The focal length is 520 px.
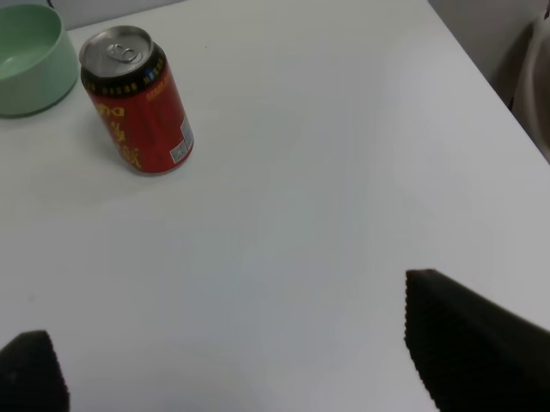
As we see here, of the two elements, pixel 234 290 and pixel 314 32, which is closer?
pixel 234 290

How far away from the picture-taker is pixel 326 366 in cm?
32.3

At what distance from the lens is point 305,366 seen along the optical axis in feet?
1.059

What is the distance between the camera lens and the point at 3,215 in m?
0.398

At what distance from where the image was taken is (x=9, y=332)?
34.0 cm

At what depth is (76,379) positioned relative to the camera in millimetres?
320

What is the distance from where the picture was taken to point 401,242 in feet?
1.243

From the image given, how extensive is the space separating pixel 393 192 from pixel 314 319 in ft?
0.414

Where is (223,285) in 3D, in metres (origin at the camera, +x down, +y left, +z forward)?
(0.054, 0.036, 0.359)

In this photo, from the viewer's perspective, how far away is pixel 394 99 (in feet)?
1.560

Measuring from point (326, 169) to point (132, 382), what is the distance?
8.47 inches

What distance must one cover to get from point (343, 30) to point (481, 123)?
178mm

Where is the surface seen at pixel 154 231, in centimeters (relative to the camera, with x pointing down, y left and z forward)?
(1.8, 9.1, 38.8)

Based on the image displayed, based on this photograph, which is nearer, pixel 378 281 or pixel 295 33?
pixel 378 281

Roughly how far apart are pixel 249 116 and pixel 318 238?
14.3 cm

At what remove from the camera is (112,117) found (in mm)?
360

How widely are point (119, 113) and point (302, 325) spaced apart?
0.613 ft

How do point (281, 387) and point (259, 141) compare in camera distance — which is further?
point (259, 141)

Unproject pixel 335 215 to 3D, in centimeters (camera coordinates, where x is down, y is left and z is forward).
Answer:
(0.7, -4.4, 39.5)

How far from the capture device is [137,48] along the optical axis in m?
0.349

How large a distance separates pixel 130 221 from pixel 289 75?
21.0cm
